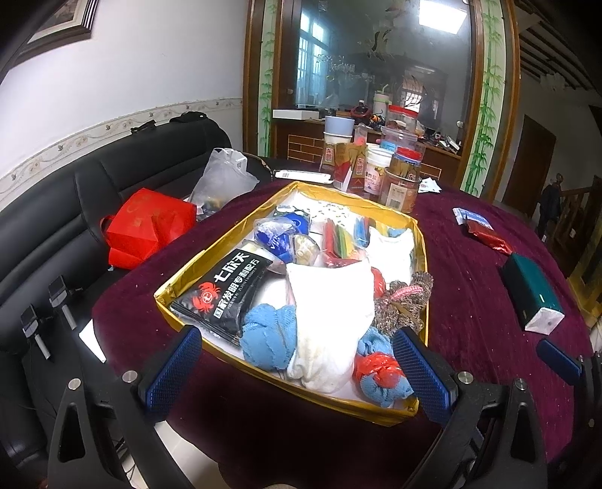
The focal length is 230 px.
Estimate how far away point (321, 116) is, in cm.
134.5
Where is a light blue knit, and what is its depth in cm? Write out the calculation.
Pixel: (269, 335)
Endpoints: (241, 337), (297, 339)
Apparent span = √((297 − 241)² + (339 − 337)²) = 56 px
Actual span ≈ 4.1 cm
Depth = focal length × actual span ÷ apparent span = 230 × 4.1 ÷ 56 = 16.8 cm
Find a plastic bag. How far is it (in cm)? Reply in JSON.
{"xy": [222, 177], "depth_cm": 86.6}
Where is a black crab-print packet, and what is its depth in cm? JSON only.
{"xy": [226, 290], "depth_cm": 19.6}
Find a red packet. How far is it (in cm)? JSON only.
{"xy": [489, 235], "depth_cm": 38.5}
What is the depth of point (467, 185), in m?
1.150
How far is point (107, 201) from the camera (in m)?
0.710
